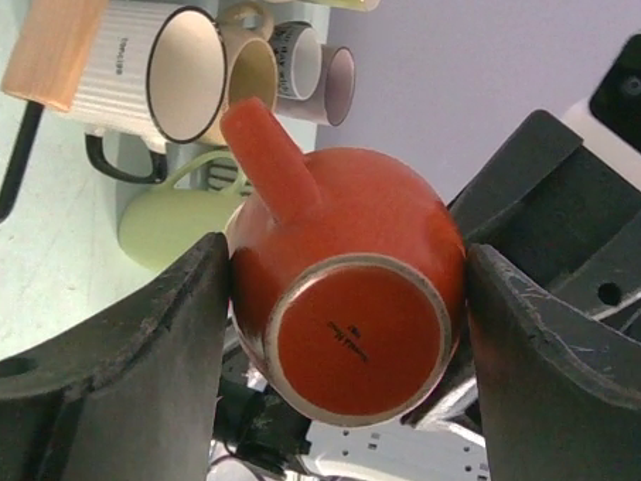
The image puts the orange cup near 345,238 at a depth of 12 centimetres.
The true width of the orange cup near 345,238 is 5 centimetres.
